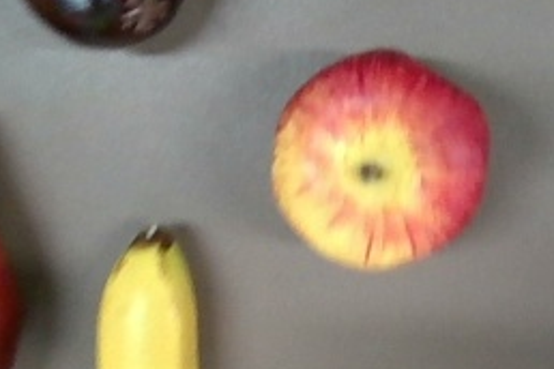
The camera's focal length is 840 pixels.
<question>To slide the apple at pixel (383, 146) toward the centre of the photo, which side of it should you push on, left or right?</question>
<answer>Right.</answer>
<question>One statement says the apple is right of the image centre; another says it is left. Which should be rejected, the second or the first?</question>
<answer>The second.</answer>
